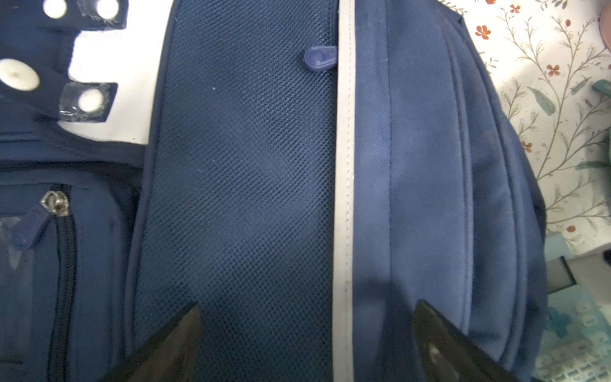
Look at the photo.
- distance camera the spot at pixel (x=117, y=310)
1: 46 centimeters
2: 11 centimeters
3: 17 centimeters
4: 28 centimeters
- 2
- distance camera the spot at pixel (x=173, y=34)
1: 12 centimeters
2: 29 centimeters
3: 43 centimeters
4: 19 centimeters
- 1
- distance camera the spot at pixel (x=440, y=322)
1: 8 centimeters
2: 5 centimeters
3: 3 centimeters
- 1
